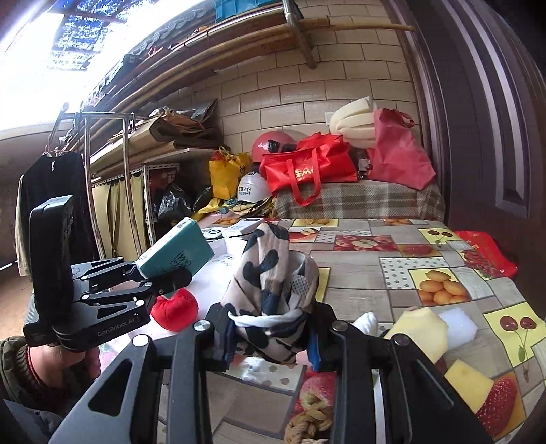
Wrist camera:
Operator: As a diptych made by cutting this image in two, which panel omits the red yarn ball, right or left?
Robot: right
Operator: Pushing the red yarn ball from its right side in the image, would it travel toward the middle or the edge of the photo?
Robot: the edge
